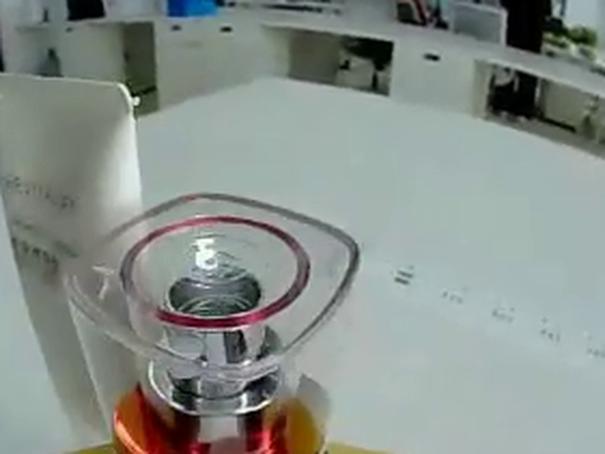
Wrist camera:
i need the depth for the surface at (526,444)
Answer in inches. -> Looks like 8.4 inches.
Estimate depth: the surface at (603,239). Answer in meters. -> Close to 0.431 meters.
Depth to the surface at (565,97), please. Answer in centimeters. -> Estimated at 366.0 centimeters.
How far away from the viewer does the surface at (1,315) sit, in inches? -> It's 10.4 inches away.
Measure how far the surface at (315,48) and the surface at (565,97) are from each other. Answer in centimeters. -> Just about 249.2 centimeters.
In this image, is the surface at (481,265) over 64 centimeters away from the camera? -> no
